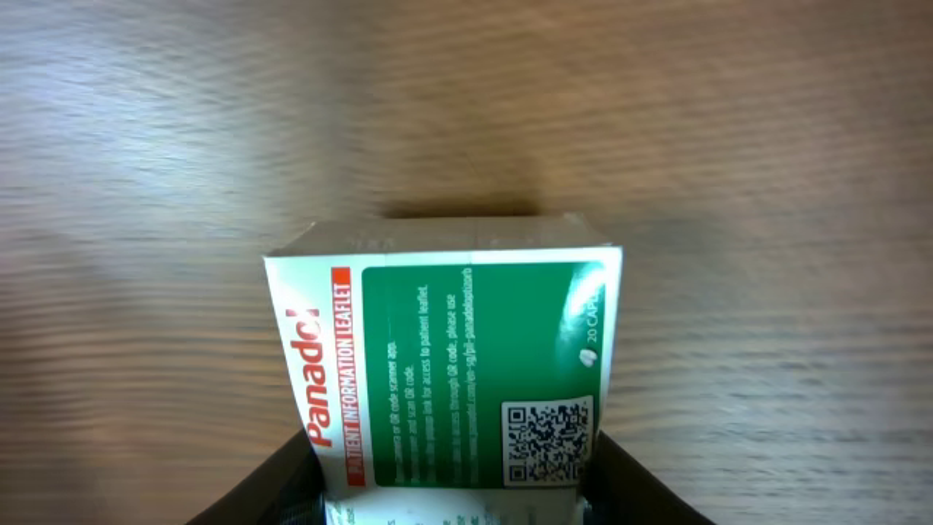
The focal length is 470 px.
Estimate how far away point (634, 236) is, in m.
0.10
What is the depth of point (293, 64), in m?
0.09
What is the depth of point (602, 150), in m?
0.09
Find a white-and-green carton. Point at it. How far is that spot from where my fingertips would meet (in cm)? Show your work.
Where the fingertips would meet: pixel (461, 434), depth ≈ 9.5 cm
White-and-green carton: pixel (445, 314), depth ≈ 6.6 cm
Ahead = object depth - fingertip depth = 6.6 - 9.5 = -2.9 cm
Right of the fingertips ≈ -0.2 cm
Down from the fingertips ≈ -2.7 cm
Straight-line distance = sqrt(ahead^2 + right^2 + down^2) = sqrt((-2.9)^2 + (-0.2)^2 + (-2.7)^2) = 4.0 cm
